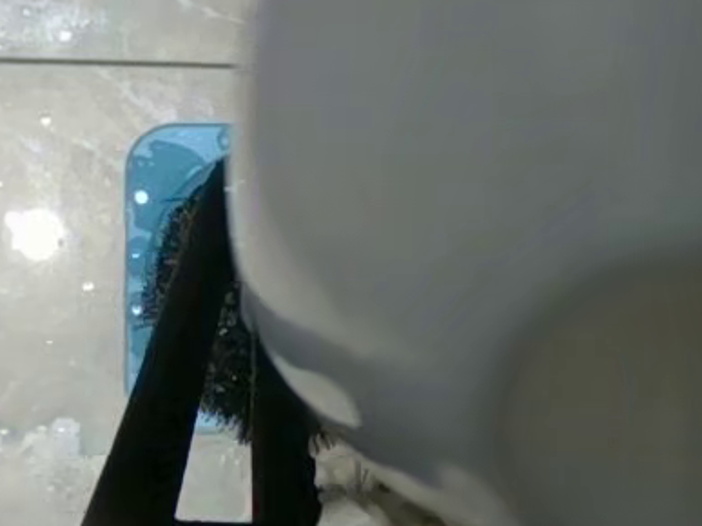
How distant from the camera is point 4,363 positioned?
21.23 inches

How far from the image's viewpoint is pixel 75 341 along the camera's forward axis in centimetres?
54.3

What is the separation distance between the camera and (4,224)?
0.538m

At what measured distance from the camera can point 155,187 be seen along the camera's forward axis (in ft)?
1.219

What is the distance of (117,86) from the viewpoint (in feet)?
1.784

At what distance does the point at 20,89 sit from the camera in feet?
1.764

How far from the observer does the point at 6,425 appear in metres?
0.540

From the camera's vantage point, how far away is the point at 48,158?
54.0 cm
